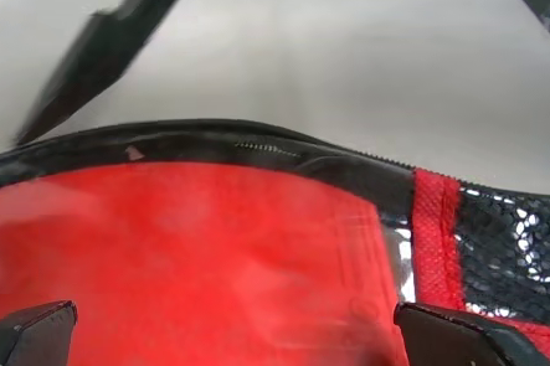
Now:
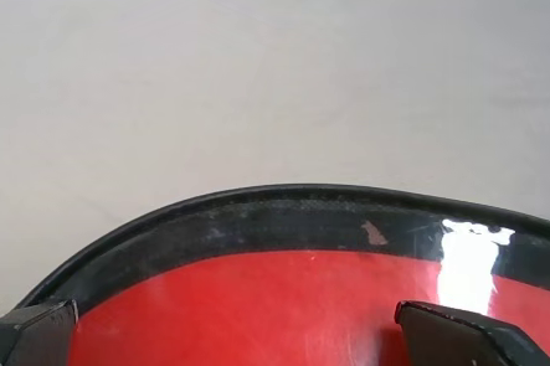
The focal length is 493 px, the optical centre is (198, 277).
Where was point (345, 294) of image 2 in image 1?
[233, 196]
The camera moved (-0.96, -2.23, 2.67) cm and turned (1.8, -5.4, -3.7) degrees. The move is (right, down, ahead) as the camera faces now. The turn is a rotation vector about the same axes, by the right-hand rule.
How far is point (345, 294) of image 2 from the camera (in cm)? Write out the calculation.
Same point in image 1: (233, 196)
Lens distortion: small
Corrected for the turn = (233, 196) rotated by (-1.8, 5.4, 3.7) degrees = (285, 215)
Parallax in y = 215 - 294 = -79 px
Pixels from centre = 215 - 277 = -62 px
Depth = (focal length * move down - pixels from centre * move ahead) / parallax = (493 * (-2.23) - (-62) * 2.67) / (-79) = (-1099.39 - (-165.54)) / (-79) = -933.85 / (-79) = 11.8 cm
